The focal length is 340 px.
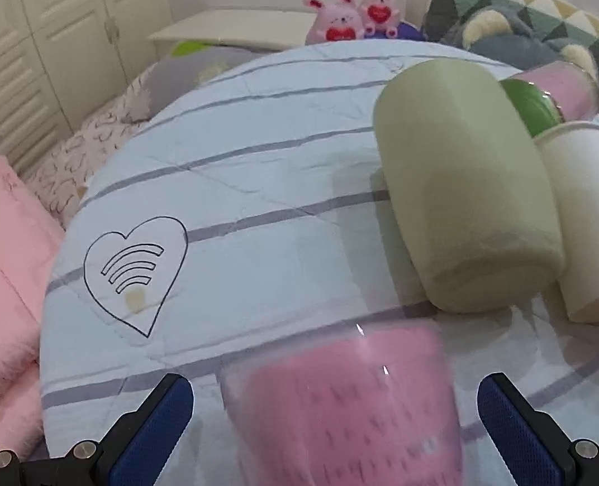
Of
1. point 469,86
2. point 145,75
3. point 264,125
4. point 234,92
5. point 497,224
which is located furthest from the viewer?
point 145,75

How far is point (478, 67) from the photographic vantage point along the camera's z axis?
139mm

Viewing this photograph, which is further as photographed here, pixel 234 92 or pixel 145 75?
pixel 145 75

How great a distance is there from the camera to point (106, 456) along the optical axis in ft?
0.203

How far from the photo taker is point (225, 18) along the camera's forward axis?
1233 mm

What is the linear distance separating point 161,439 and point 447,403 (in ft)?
0.268

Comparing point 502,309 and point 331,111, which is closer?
point 502,309

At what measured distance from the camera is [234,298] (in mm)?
150

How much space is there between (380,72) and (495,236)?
0.239 m

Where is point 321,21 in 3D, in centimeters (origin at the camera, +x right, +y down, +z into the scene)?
(3.1, -42.8, 56.3)

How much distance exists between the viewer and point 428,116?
0.433 ft

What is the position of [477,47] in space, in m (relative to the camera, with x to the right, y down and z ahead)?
(0.418, -0.499, 0.668)

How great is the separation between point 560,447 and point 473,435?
58mm

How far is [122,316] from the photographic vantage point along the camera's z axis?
14.6cm

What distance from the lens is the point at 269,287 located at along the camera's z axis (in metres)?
0.153

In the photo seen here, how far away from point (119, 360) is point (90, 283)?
0.050m

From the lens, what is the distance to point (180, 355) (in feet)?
0.440

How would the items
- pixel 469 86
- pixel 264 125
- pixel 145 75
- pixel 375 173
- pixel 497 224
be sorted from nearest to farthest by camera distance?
pixel 497 224 < pixel 469 86 < pixel 375 173 < pixel 264 125 < pixel 145 75

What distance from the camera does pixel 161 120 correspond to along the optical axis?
252 mm

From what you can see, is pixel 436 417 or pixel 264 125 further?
pixel 264 125

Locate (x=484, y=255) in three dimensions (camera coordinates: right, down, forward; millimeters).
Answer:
(62, 3, 104)

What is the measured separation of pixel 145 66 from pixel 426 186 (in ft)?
6.558

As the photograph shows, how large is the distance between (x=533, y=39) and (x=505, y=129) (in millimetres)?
810
